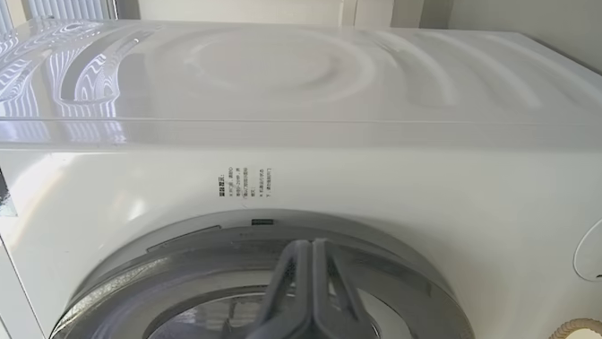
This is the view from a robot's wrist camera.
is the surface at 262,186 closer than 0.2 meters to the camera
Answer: no
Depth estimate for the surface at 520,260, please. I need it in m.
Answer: approx. 0.417 meters
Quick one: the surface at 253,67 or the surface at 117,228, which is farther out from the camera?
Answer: the surface at 253,67
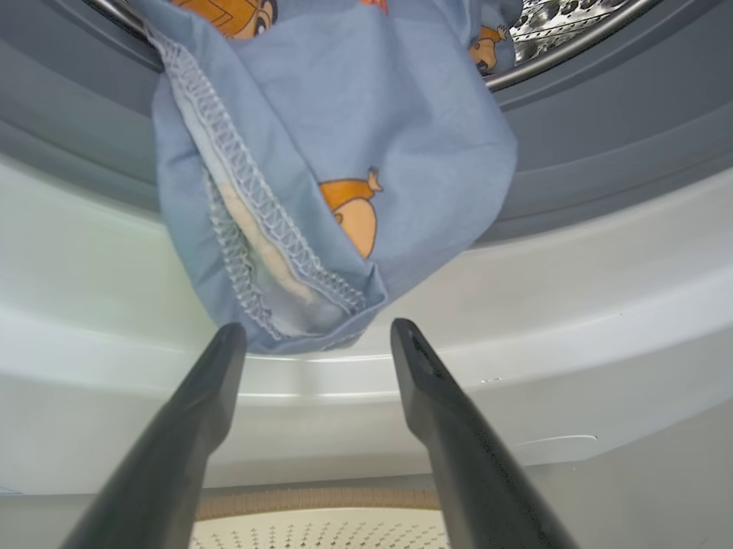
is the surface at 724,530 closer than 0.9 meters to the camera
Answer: yes
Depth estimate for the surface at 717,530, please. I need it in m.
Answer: approx. 0.379 meters
